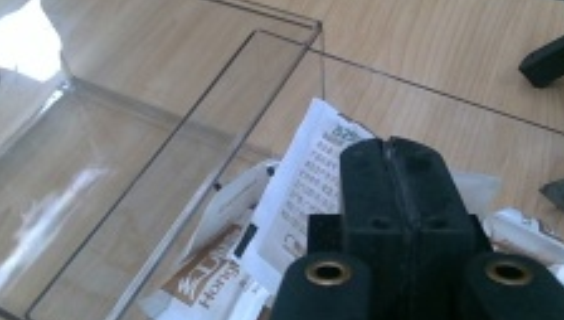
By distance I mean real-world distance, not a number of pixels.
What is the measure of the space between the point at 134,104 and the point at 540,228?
0.253m

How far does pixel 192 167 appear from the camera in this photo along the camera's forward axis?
0.671 ft

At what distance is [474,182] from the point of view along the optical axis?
22.5cm

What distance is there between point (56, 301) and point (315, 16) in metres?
0.285

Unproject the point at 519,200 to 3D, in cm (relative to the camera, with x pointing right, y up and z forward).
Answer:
(10.6, -1.8, 23.5)

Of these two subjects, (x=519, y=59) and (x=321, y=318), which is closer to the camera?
(x=321, y=318)

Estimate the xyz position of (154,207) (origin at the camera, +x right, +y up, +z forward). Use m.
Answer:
(-0.044, -0.017, 0.198)

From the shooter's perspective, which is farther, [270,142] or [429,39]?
[429,39]

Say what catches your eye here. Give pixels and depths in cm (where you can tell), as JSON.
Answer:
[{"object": "packets", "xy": [308, 192]}, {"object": "lid", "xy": [26, 132], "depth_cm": 34.9}]

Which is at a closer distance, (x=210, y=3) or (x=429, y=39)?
(x=210, y=3)

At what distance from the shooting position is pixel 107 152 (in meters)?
0.336

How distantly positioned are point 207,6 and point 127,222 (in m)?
0.110

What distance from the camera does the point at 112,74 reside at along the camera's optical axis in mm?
372

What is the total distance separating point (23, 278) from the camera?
29.0cm

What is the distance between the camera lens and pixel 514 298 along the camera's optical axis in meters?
0.065

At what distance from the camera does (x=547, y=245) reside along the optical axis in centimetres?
20.4

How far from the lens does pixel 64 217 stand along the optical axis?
0.310 meters

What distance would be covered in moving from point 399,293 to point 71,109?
321mm
